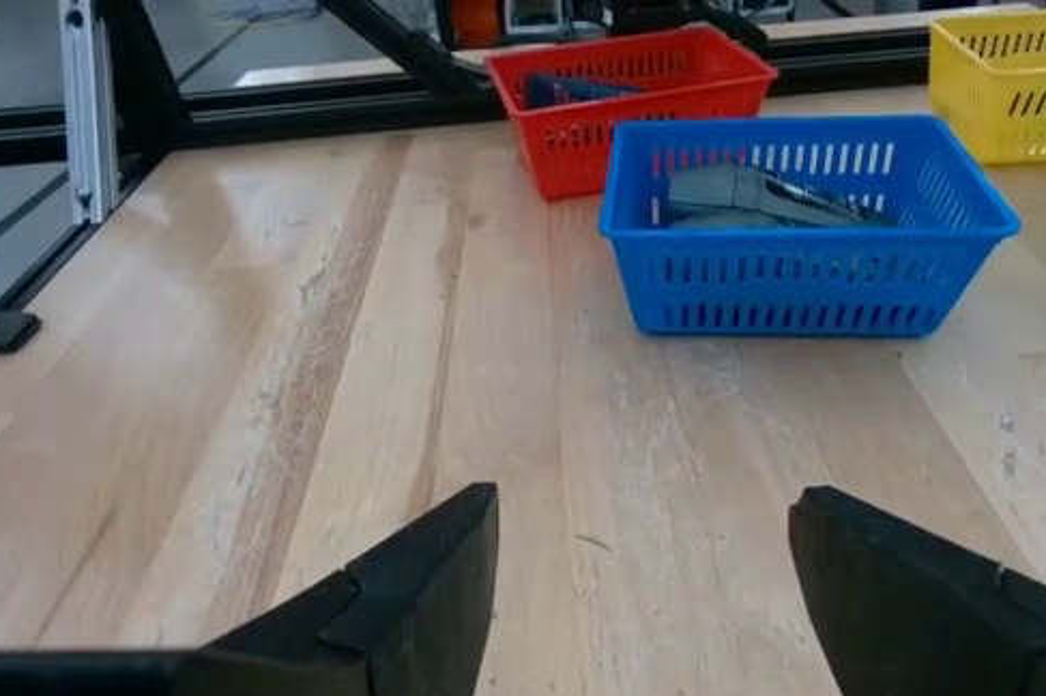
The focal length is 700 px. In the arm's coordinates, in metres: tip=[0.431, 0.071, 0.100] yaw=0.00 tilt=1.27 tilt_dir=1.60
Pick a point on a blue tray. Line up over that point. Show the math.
Blue tray: pixel (808, 205)
Spot straight below the gripper: below the picture
Gap right in the picture ~ 0.089 m
Gap up in the picture ~ 0.222 m
Picture right, in the arm's axes = (cos(yaw), sin(yaw)) = (cos(0.00), sin(0.00)) = (1.000, 0.000)
Picture up, in the arm's axes = (-sin(yaw), cos(yaw)) = (0.000, 1.000)
Move = gap right * picture right + gap up * picture up = 0.089 * (1.000, 0.000) + 0.222 * (0.000, 1.000) = (0.089, 0.222) m
Target = tip + move = (0.431, 0.071) + (0.089, 0.222) = (0.520, 0.293) m
Length of the move = sqrt(0.089**2 + 0.222**2) = 0.239 m
Lined up before the move (within 0.02 m)? 0.239 >= 0.02, so no
